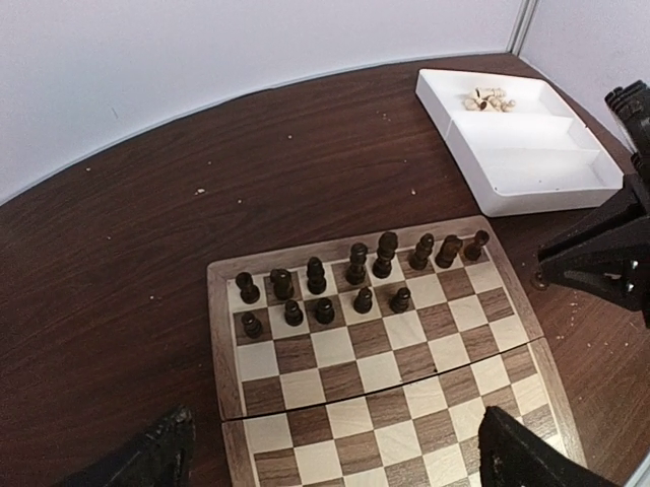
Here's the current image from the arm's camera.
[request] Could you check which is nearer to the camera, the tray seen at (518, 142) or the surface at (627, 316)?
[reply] It's the surface at (627, 316).
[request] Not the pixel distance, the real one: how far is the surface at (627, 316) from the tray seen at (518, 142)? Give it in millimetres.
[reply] I get 293 millimetres.
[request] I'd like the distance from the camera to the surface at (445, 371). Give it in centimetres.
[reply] The camera is 25.6 centimetres from the surface at (445, 371).
